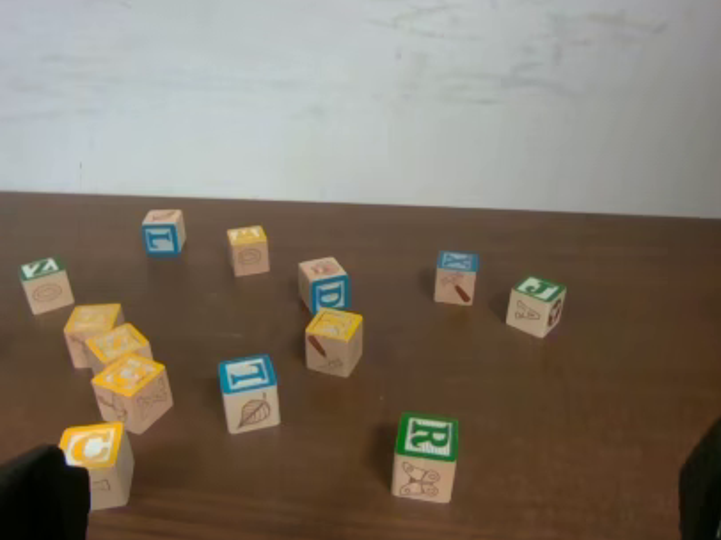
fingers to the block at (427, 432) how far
20.9 cm
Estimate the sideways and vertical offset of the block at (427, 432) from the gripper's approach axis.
right: 3.6 cm and down: 12.7 cm
